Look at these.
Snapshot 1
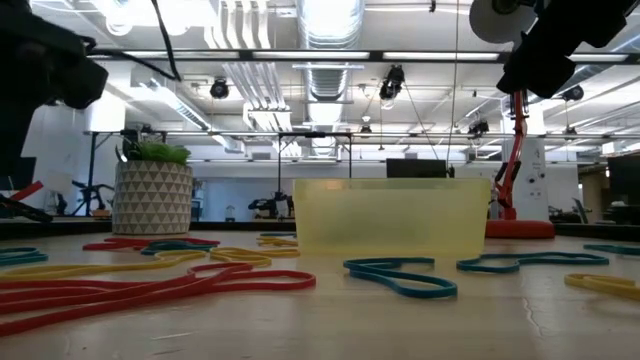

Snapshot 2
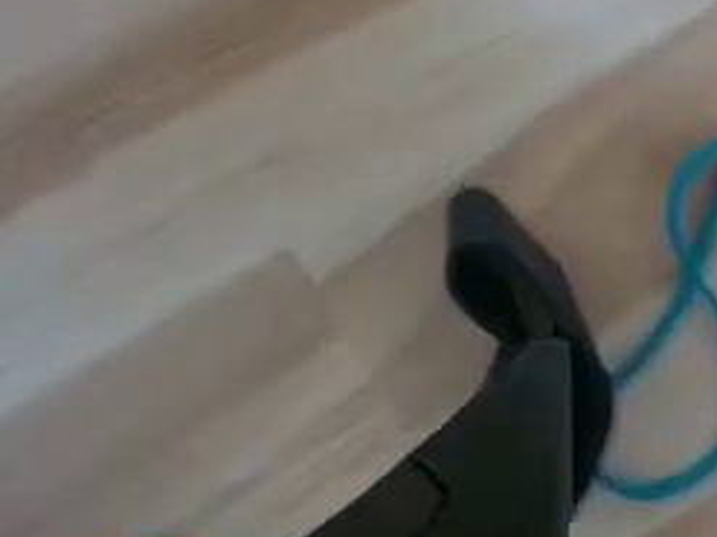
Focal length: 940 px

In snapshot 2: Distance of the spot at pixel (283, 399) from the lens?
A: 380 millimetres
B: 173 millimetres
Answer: B
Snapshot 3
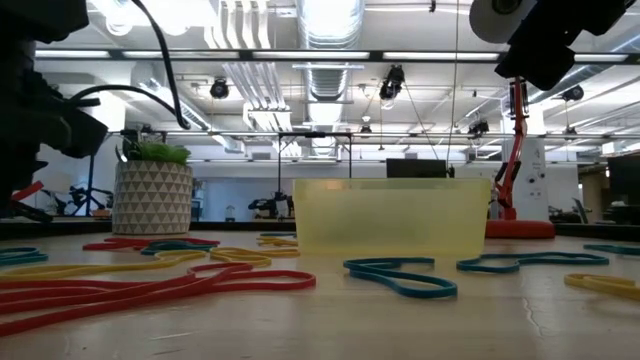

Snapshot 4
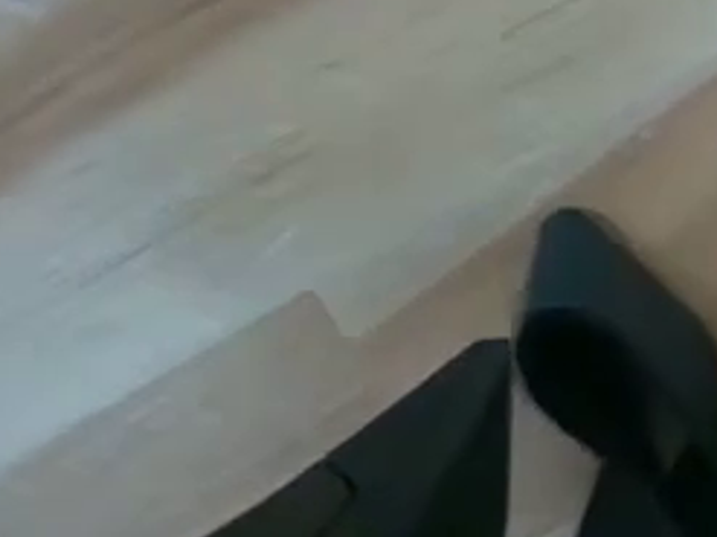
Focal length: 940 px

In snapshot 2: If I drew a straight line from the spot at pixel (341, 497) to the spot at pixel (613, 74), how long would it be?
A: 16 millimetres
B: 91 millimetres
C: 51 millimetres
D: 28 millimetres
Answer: B
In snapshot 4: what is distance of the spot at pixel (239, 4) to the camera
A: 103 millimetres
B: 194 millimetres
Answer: A
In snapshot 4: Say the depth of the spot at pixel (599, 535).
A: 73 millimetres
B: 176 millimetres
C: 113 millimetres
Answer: C
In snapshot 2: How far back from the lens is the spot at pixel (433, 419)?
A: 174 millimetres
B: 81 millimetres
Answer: A
